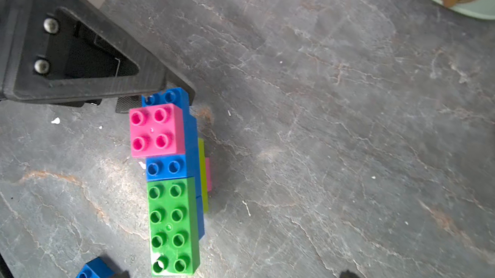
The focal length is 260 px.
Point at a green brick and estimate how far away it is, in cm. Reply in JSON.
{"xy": [172, 194], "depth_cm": 18.2}
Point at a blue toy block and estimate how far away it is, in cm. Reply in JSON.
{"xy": [94, 275], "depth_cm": 24.8}
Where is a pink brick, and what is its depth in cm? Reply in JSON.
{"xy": [157, 121], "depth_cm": 16.5}
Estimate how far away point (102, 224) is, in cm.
27.2
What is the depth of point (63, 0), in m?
0.139
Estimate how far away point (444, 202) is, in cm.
23.1
